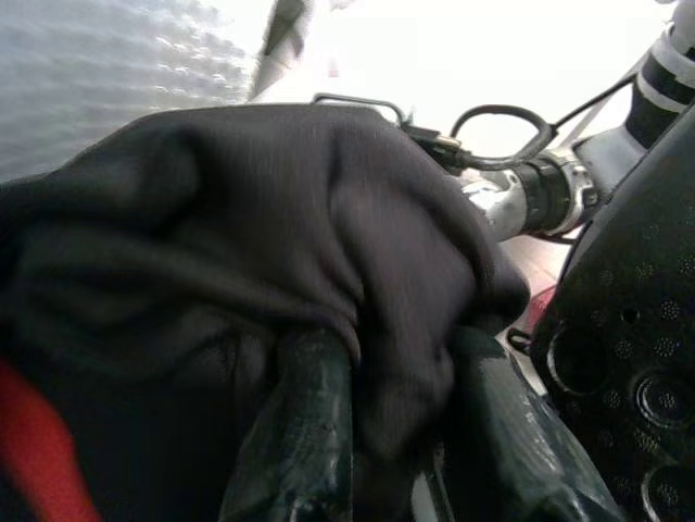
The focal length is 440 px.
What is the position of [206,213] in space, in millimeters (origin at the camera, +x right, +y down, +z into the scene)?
(-27, -9, 83)

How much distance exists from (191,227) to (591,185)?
0.300 meters

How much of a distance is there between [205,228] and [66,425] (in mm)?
59

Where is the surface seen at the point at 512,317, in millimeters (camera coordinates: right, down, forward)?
(34, 11, 93)

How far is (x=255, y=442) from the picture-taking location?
64 mm

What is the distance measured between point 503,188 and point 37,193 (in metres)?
0.267

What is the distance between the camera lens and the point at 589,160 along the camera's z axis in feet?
1.017

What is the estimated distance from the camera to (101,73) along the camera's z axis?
0.128 metres

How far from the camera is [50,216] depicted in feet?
0.281

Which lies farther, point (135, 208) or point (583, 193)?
point (583, 193)

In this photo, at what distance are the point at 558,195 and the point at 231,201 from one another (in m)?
0.277

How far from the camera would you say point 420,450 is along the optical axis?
2.98 inches

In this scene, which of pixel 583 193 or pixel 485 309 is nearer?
pixel 485 309

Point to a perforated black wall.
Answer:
[630,358]

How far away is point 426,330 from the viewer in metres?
0.075

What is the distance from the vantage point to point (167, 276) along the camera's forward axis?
0.268 ft

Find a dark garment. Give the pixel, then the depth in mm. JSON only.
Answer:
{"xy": [270, 227], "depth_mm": 79}

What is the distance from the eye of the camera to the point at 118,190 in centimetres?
8.1
